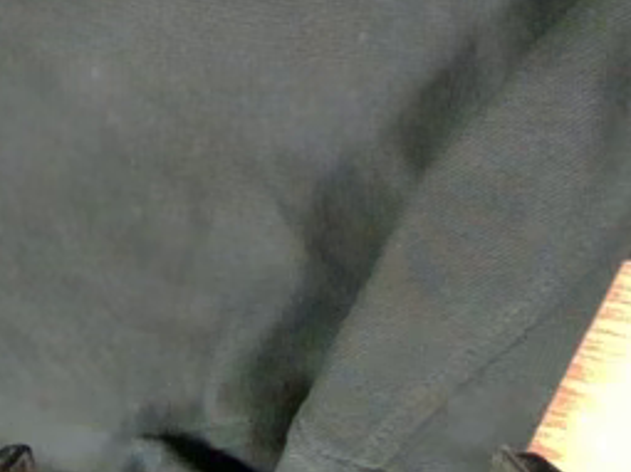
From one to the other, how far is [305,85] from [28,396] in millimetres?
138

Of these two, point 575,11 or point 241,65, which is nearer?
point 575,11

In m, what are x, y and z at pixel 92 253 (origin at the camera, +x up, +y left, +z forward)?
(-0.005, 0.067, 0.239)

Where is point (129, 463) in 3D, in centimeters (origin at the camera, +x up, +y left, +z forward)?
(-7.0, 5.8, 25.0)

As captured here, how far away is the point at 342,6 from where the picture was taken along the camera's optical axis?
0.659 feet

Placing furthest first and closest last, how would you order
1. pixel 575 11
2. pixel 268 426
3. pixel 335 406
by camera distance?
pixel 268 426 → pixel 335 406 → pixel 575 11

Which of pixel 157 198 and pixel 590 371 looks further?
pixel 157 198

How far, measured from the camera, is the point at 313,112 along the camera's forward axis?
21.0 cm

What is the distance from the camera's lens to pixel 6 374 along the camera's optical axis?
0.260 m

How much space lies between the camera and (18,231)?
246 millimetres

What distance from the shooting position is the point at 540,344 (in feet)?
0.654

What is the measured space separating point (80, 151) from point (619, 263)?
0.492ft

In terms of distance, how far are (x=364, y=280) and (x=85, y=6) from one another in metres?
0.110

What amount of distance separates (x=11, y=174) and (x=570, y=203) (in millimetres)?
162

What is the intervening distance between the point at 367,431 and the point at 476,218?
0.205ft

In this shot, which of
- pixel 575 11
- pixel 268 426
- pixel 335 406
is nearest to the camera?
pixel 575 11

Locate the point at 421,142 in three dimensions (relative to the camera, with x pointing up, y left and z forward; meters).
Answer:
(0.024, -0.027, 0.203)

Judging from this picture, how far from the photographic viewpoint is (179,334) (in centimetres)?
23.7

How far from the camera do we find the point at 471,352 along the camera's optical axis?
199mm

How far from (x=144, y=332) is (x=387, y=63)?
0.353 ft

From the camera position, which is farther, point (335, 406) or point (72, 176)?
point (72, 176)

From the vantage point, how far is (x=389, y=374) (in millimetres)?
207

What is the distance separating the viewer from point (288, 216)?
21.8cm
